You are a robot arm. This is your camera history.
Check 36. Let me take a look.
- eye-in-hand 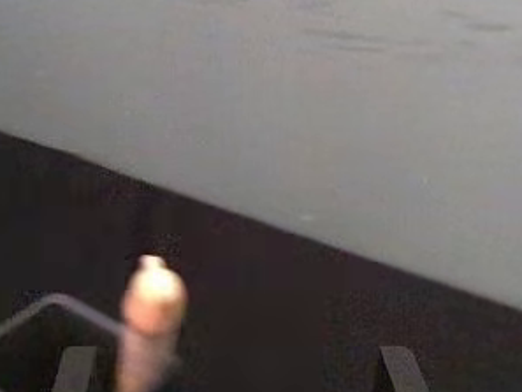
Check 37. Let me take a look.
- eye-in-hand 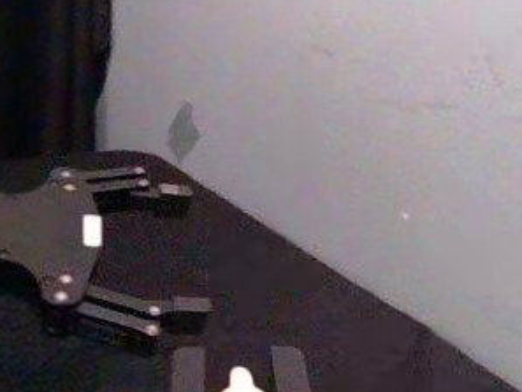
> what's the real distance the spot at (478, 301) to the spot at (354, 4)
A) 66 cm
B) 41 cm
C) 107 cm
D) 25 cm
D) 25 cm
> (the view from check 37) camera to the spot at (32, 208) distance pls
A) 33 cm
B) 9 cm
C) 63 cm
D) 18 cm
A) 33 cm
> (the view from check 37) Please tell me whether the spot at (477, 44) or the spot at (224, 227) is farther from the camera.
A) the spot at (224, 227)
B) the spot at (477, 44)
A) the spot at (224, 227)
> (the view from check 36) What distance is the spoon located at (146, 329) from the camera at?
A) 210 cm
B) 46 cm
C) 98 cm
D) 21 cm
D) 21 cm
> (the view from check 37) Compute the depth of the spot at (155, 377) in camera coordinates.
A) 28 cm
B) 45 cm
B) 45 cm
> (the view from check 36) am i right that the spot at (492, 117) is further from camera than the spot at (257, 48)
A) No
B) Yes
A) No
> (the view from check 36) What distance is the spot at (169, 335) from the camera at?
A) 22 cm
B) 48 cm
A) 22 cm
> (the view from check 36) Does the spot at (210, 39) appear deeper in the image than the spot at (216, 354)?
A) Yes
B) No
A) Yes
